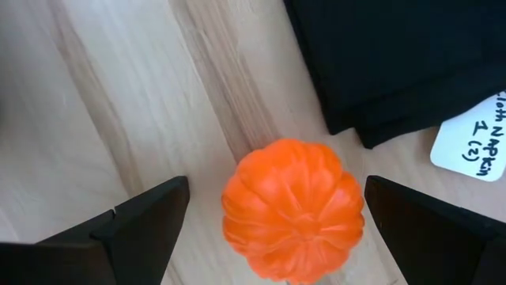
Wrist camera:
- Robot, is the round orange toy fruit under 2 centimeters from your finger tips?
= nope
